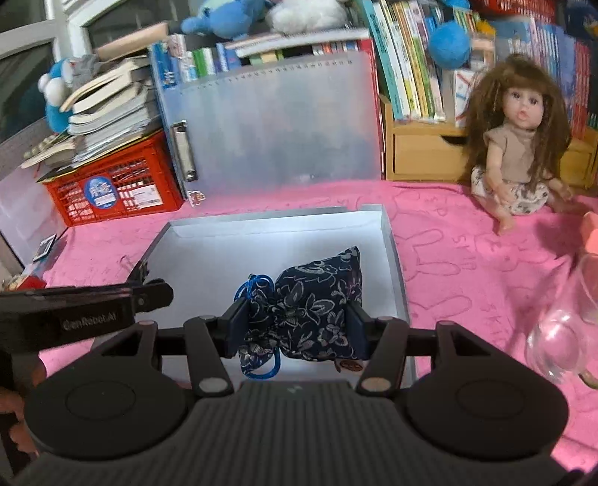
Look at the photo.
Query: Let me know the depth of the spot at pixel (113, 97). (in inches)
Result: Roughly 13.8 inches from the viewpoint.
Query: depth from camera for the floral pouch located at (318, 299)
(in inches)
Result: The depth is 5.4 inches.
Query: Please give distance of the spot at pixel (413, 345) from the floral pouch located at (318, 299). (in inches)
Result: Looks like 2.5 inches.
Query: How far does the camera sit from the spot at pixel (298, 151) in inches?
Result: Roughly 16.5 inches.
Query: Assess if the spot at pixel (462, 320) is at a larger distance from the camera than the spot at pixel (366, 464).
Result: yes
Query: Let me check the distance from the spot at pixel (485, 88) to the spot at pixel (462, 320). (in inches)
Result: I get 12.9 inches.
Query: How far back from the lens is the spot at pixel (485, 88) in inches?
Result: It's 11.5 inches away.
